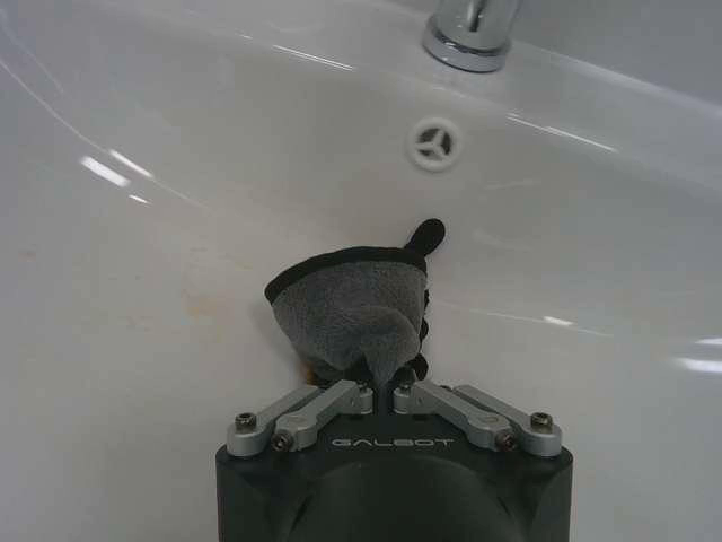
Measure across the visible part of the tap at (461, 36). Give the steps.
Physical span ≈ 4.6 cm
Endpoints: (423, 36), (510, 36)
Apparent span = 510 - 423 = 87 px
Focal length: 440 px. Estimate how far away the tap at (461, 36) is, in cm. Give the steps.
Depth = focal length × physical span / apparent span = 440 × 4.6 / 87 = 23.3 cm
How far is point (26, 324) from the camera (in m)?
0.22
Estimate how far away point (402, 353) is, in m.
0.18
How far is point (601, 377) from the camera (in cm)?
24.1
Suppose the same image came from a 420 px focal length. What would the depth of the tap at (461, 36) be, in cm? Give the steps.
Depth = focal length × physical span / apparent span = 420 × 4.6 / 87 = 22.2 cm
